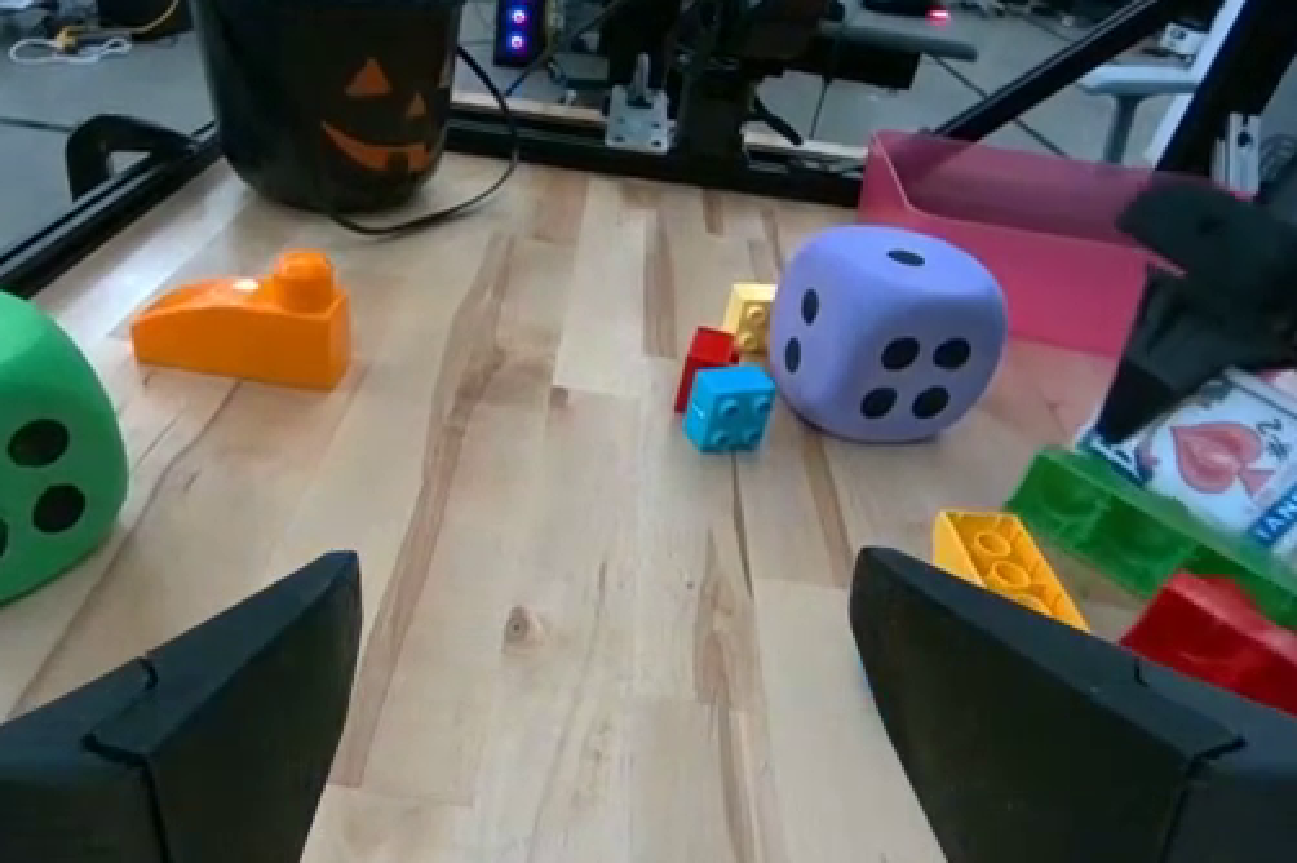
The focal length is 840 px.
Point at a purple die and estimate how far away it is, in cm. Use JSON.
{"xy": [890, 316], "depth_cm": 35.6}
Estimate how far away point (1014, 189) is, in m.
0.61
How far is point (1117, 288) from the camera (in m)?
0.47
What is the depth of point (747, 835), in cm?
23.1
